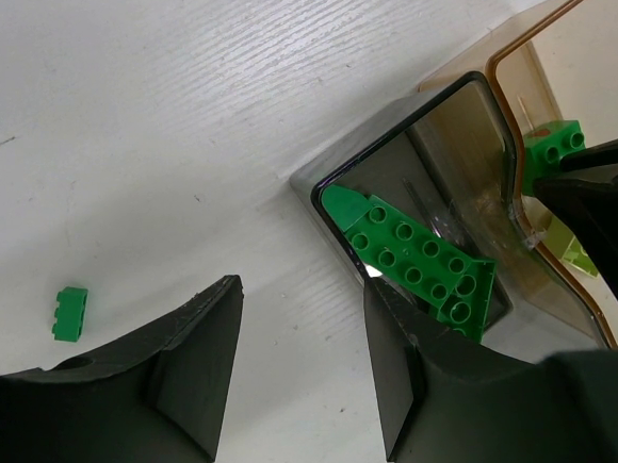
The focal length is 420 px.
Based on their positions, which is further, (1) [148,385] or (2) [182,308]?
(2) [182,308]

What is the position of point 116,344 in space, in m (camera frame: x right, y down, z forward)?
(-0.041, 0.024, 0.088)

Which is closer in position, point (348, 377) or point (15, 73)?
point (15, 73)

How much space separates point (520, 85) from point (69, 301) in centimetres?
25.4

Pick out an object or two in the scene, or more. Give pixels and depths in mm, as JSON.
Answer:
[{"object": "adjoining smoky grey container", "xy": [399, 127], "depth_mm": 152}]

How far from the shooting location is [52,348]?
7.78 inches

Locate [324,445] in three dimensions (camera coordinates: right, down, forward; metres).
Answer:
(0.009, 0.128, 0.245)

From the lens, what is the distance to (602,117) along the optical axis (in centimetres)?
24.3

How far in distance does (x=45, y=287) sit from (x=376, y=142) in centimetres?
16.2

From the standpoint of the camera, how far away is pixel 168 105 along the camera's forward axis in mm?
188

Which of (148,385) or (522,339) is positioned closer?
(148,385)

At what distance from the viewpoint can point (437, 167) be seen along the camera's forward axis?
0.736ft

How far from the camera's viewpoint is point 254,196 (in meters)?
0.205

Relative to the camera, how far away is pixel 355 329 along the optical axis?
0.234m

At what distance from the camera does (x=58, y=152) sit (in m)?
0.182

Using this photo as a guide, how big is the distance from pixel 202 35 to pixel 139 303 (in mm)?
128

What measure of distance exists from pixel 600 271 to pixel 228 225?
0.170 meters

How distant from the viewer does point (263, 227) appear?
0.688 feet
